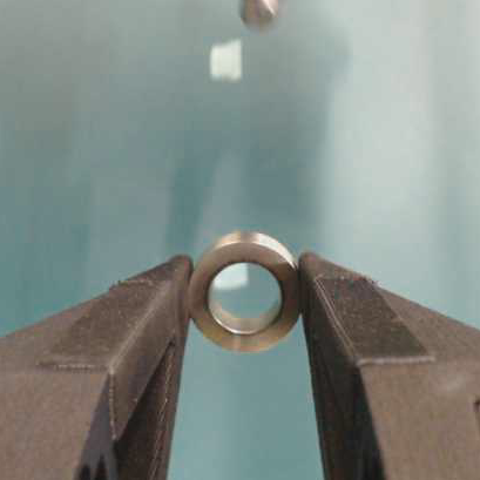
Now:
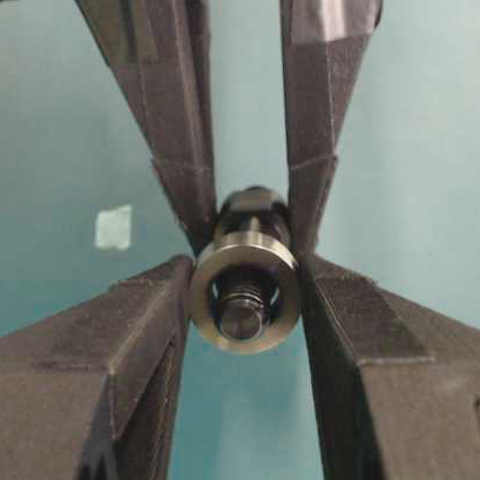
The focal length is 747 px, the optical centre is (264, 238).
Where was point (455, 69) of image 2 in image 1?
out of view
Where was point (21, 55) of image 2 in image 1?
out of view
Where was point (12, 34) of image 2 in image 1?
out of view
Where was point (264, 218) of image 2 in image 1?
moved
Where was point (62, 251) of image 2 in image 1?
[186, 76]
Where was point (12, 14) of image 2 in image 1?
out of view
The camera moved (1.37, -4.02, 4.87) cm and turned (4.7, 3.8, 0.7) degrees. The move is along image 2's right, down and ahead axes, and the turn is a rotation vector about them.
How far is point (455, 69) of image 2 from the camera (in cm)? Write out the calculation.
Match in image 1: out of view, so can't triangulate
Depth ≈ 27.2 cm
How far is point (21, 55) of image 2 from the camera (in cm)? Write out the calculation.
Match in image 1: out of view, so can't triangulate
Depth ≈ 25.5 cm
